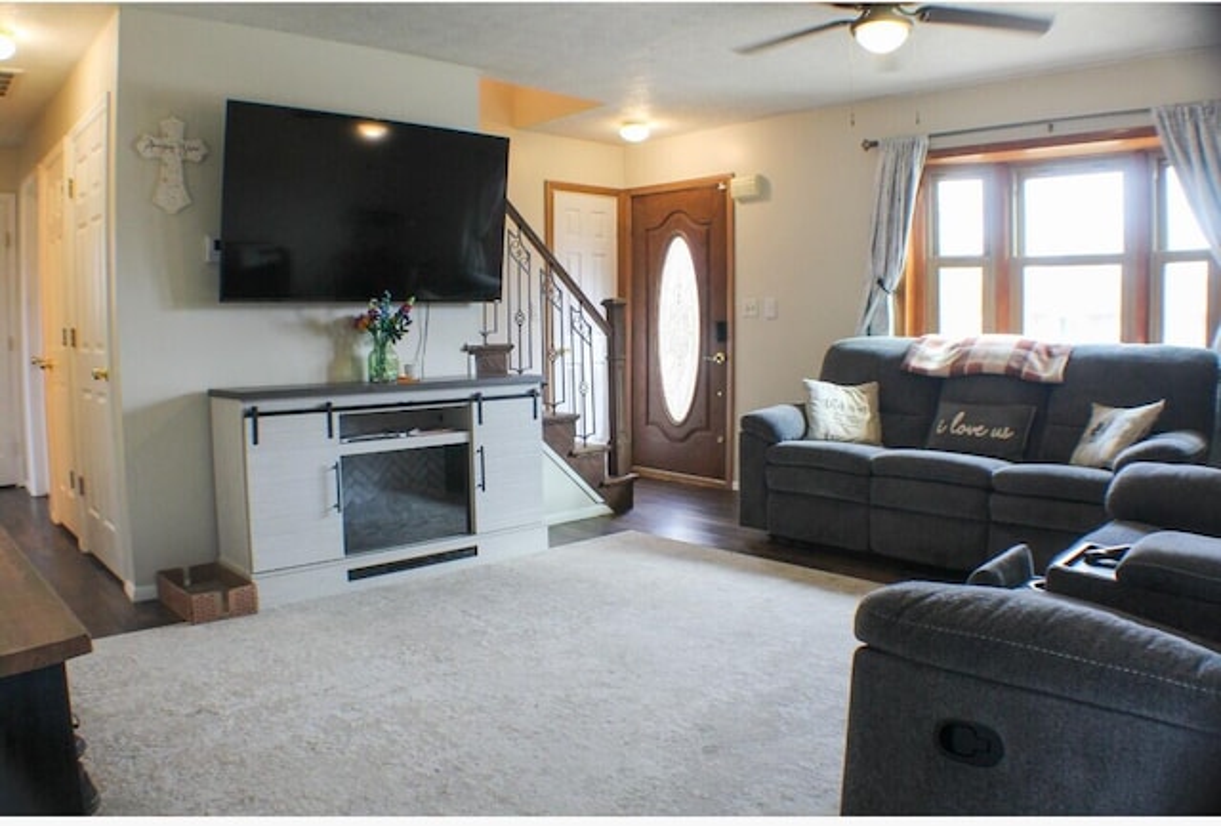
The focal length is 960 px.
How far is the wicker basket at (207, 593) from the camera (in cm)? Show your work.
Opposite edges: (158, 600), (255, 585)
Physical size ≈ 37.5 cm
Apparent size = sqrt((255 - 158)^2 + (600 - 585)^2) = 98 px
Distance = focal length * physical size / apparent size = 960 * 37.5 / 98 = 367.3 cm
